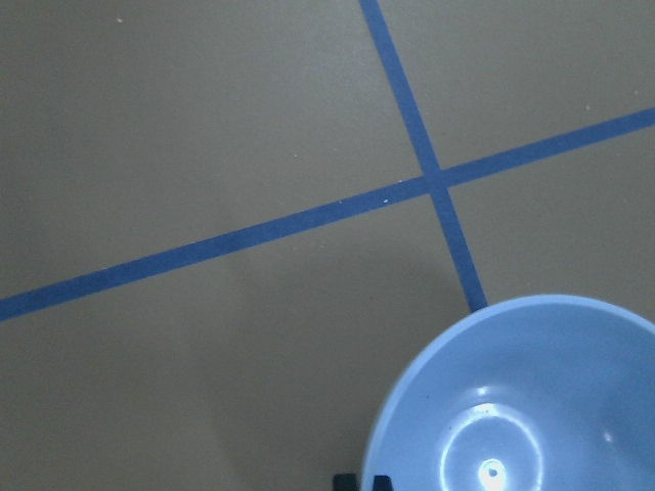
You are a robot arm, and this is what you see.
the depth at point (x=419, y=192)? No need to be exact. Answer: about 0.24 meters
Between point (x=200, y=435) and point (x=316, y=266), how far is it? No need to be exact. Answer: about 0.10 meters
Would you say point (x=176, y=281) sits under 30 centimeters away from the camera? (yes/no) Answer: yes
